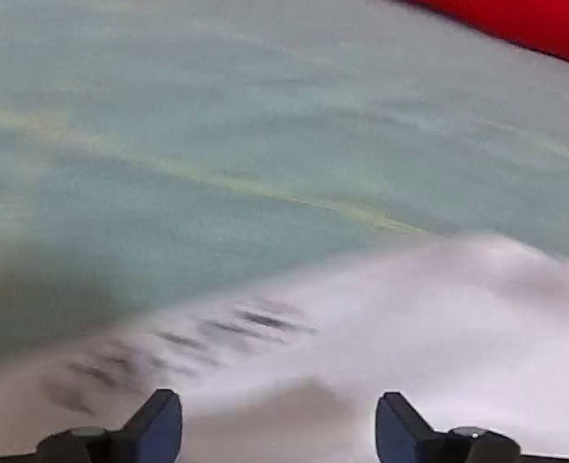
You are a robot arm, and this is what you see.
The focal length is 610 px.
farther from viewpoint the spot at pixel (20, 231) vs the spot at pixel (66, 118): spot at pixel (66, 118)
lens-to-spot at pixel (128, 373) distance (inches): 7
the spot at pixel (359, 367) distance from lens (inches): 9
